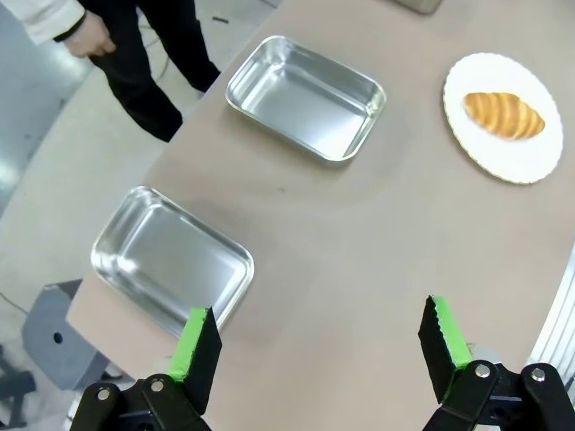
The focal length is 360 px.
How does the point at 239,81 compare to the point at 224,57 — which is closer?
the point at 239,81

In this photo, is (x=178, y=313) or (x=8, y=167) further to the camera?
(x=8, y=167)

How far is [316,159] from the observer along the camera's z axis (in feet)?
1.524

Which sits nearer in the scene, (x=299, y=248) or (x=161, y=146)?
(x=299, y=248)

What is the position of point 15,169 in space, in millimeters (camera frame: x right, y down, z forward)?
(-1396, -236, 1479)

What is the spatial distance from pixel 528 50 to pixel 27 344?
4.816 ft

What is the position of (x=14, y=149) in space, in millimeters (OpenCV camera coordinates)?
(-1436, -347, 1501)

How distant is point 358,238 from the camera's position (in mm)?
454

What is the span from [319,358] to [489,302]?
0.243 m

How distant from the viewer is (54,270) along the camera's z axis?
1382 mm

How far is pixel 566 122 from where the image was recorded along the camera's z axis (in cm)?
48.2

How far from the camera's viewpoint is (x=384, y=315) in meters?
0.434

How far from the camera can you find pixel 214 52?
1540mm

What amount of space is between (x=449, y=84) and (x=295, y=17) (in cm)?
26.3

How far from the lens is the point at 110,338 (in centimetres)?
42.8

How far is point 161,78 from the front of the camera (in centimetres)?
151.3

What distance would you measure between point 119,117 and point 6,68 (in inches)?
41.89
